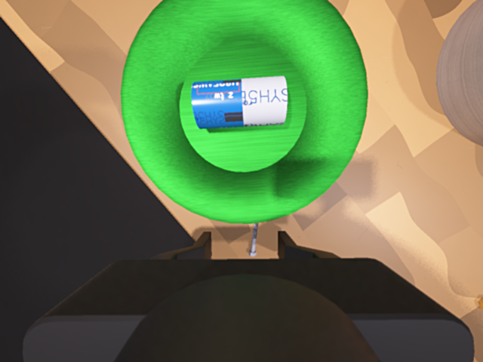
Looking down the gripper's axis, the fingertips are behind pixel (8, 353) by 7 centimeters.
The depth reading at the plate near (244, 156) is 14 centimeters.
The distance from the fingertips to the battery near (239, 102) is 9 centimeters.
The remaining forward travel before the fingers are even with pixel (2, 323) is 8 centimeters.
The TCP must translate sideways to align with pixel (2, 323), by 28 centimeters to the left.
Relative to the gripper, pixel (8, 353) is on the left.
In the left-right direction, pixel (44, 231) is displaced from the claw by 34 centimeters to the left.
